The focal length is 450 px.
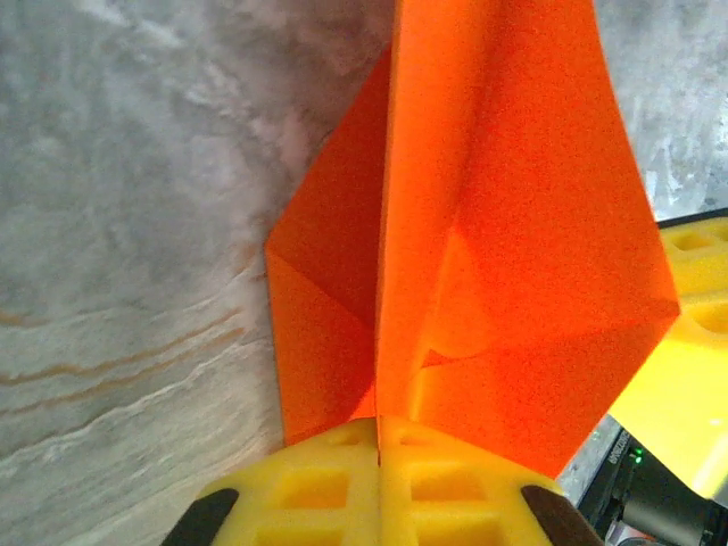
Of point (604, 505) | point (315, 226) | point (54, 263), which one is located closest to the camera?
point (54, 263)

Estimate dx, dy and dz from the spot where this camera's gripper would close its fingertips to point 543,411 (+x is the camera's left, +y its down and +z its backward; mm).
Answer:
(-36, -6, -2)

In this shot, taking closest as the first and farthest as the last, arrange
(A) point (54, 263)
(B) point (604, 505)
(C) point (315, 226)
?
(A) point (54, 263) → (C) point (315, 226) → (B) point (604, 505)

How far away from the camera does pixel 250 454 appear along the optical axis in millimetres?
80

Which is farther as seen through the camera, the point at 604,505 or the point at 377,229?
the point at 604,505

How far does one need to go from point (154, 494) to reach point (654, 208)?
1.013ft

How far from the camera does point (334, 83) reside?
0.08m

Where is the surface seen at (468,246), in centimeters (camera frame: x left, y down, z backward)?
(-2.1, -0.6, -9.7)

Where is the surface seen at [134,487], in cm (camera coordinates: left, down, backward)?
(3.5, 3.1, -6.5)

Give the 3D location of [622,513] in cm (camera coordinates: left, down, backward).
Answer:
(-19.6, 18.6, -34.2)

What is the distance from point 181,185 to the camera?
6.1 centimetres

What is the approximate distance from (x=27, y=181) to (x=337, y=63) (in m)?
0.05

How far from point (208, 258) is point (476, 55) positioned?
0.200ft

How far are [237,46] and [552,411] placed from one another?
8.9 cm

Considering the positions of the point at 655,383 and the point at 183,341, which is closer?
the point at 183,341

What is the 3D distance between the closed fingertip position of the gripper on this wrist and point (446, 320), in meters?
0.03

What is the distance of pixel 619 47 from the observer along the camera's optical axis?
6.80 inches

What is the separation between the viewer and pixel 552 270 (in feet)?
0.29

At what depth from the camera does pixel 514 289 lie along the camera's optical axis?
0.307 feet

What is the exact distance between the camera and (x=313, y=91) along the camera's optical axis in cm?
7.3

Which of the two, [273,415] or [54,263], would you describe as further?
[273,415]

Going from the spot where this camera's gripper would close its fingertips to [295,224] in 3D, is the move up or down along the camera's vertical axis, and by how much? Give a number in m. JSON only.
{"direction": "up", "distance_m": 0.043}

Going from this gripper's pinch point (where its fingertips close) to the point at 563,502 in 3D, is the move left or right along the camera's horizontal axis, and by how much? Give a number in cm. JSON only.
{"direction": "right", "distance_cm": 2.5}

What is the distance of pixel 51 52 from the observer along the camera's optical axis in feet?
0.16

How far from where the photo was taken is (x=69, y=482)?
0.06 m

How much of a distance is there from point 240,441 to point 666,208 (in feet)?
1.08

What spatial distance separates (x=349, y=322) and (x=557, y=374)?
4.5cm
